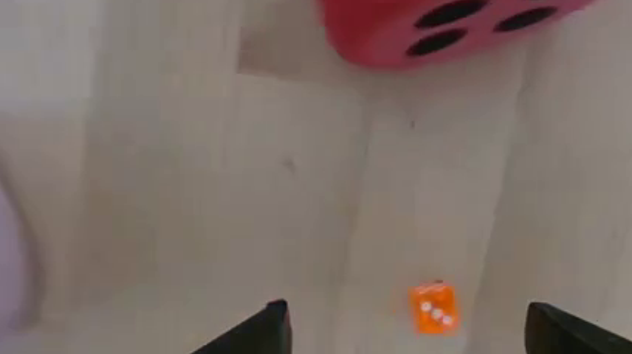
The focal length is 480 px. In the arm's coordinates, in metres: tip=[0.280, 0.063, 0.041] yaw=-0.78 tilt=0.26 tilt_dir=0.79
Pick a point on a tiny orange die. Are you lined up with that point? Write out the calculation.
Tiny orange die: pixel (433, 307)
Going straight down, the gripper lands at: (400, 278)
Gap right in the picture ~ 0.011 m
Gap up in the picture ~ -0.010 m
Picture right, in the arm's axes = (cos(yaw), sin(yaw)) = (cos(-0.78), sin(-0.78)) = (0.711, -0.703)
Picture up, in the arm's axes = (-sin(yaw), cos(yaw)) = (0.703, 0.711)
Move = gap right * picture right + gap up * picture up = 0.011 * (0.711, -0.703) + (-0.010) * (0.703, 0.711) = (0.001, -0.015) m
Target = tip + move = (0.280, 0.063) + (0.001, -0.015) = (0.281, 0.048) m
Distance to move = sqrt(0.001**2 + (-0.015)**2) = 0.015 m
Lined up (within 0.02 m)? 0.015 < 0.02, so yes
